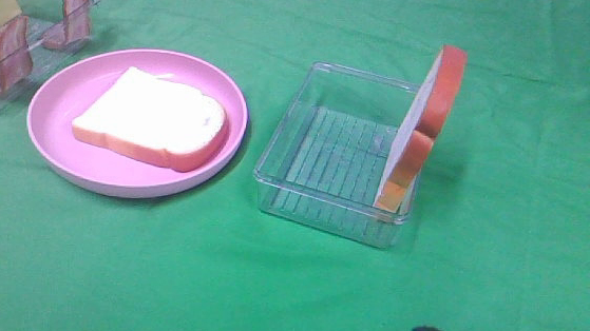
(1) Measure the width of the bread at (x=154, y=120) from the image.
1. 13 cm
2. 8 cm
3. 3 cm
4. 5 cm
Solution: 1
